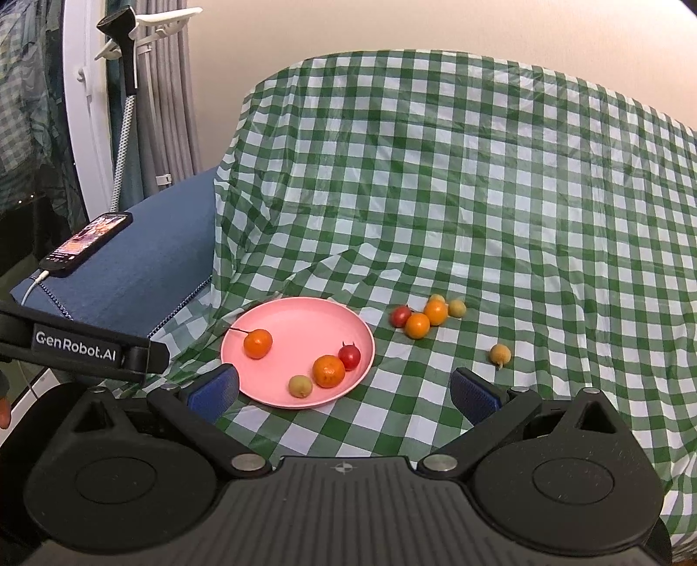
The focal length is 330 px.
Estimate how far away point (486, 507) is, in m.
0.04
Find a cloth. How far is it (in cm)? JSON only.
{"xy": [376, 181], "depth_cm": 65.6}
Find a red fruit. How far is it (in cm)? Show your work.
Position in the image: (349, 354)
Opposite edges: (342, 343), (356, 366)
Size in pixels = sqrt((356 - 342)^2 + (366 - 343)^2) = 27 px
True size ≈ 3.4 cm
Distance = focal length * true size / size in pixels = 330 * 3.4 / 27 = 41.6 cm
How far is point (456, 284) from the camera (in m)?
0.56
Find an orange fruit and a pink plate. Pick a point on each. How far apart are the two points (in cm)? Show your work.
Orange fruit: at (327, 368), depth ≈ 37.2 cm
Pink plate: at (308, 329), depth ≈ 46.2 cm
Gap across the image ≈ 4.8 cm
Depth gap = 46.2 - 37.2 = 9.0 cm
Total distance = sqrt(gap across the image^2 + depth gap^2) = sqrt(4.8^2 + 9.0^2) = 10.2 cm
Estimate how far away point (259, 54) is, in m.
0.78
